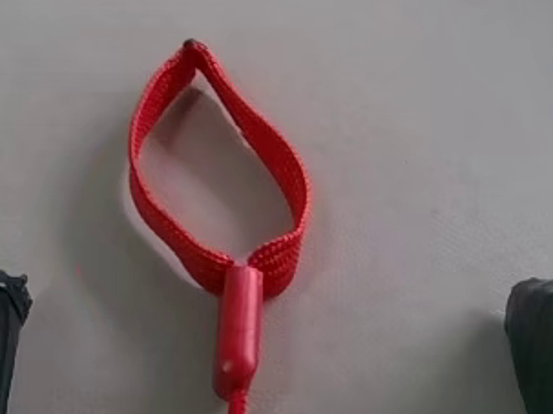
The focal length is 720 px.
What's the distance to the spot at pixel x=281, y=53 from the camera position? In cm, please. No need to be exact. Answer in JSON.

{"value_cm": 14}

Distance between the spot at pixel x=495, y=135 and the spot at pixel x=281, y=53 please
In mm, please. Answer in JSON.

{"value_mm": 41}

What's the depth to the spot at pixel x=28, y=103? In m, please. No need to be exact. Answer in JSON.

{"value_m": 0.13}

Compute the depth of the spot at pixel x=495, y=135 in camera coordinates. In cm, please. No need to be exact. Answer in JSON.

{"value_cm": 13}

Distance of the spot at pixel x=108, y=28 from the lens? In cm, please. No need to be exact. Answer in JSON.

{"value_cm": 14}

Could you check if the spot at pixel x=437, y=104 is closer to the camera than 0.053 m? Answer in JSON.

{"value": false}

